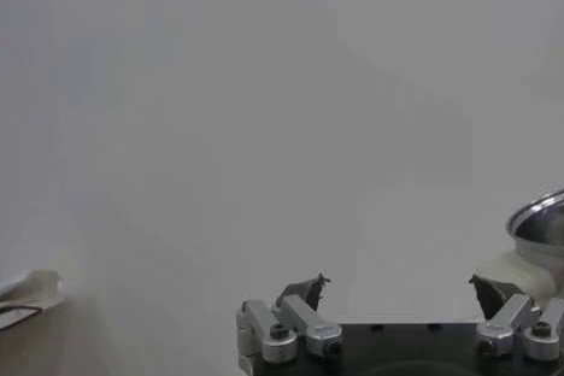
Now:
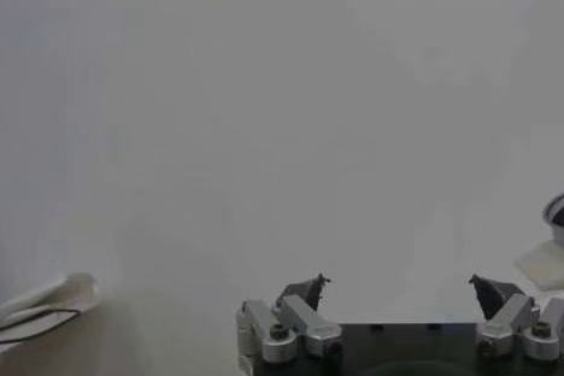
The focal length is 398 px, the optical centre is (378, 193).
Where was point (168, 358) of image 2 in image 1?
[133, 359]
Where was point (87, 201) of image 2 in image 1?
[53, 196]
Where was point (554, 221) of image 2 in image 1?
[517, 232]
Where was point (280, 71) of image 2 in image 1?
[258, 72]
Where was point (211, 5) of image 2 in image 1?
[190, 2]
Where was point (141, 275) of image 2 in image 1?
[108, 273]
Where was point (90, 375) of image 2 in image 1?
[50, 375]
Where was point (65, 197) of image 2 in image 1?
[30, 190]
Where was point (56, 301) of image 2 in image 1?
[16, 298]
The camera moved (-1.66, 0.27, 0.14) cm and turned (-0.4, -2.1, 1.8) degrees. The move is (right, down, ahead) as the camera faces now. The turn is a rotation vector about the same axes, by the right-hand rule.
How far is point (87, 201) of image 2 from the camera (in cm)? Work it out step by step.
Match in image 1: (53, 196)
Lens distortion: small
With the camera's turn undone = (53, 196) rotated by (0.4, 2.1, -1.8) degrees = (77, 203)
Shift in x = 77 − 87 = -10 px
Pixels from centre = 77 − 378 = -301 px
Depth = (focal length × move right − pixels from centre × move ahead) / shift = (398 × (-1.66) − (-301) × 0.14) / (-10) = (-660.68 − (-42.14)) / (-10) = -618.54 / (-10) = 61.9 cm
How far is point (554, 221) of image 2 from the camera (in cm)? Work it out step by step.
Match in image 1: (517, 232)
Lens distortion: small
With the camera's turn undone = (517, 232) rotated by (0.4, 2.1, -1.8) degrees = (535, 225)
Shift in x = 535 − 554 = -19 px
Pixels from centre = 535 − 378 = 157 px
Depth = (focal length × move right − pixels from centre × move ahead) / shift = (398 × (-1.66) − 157 × 0.14) / (-19) = (-660.68 − 21.98) / (-19) = -682.66 / (-19) = 35.9 cm
